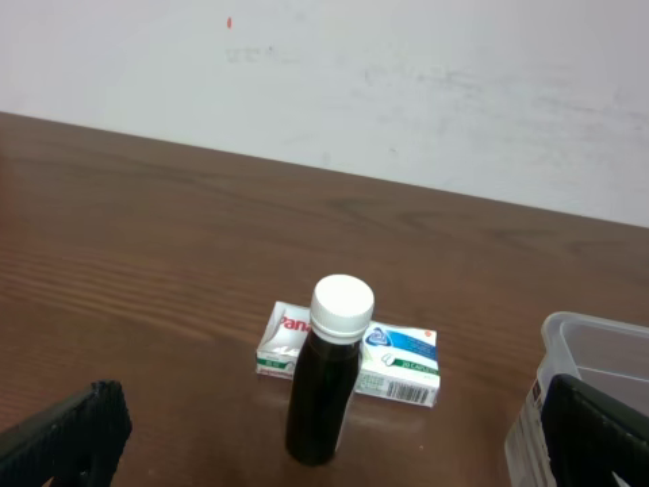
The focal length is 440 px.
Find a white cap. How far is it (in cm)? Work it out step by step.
Location: (341, 309)
Edge pixels: (335, 342), (348, 276)
Size in the image = √((348 − 335)² + (342 − 276)²) = 67 px
Actual size ≈ 3.3 cm
Depth = focal length × actual size / size in the image = 440 × 3.3 / 67 = 21.7 cm
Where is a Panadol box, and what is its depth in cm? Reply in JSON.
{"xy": [398, 376], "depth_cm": 28.0}
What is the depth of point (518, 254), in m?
0.492
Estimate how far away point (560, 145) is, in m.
0.562
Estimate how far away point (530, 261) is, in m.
0.484
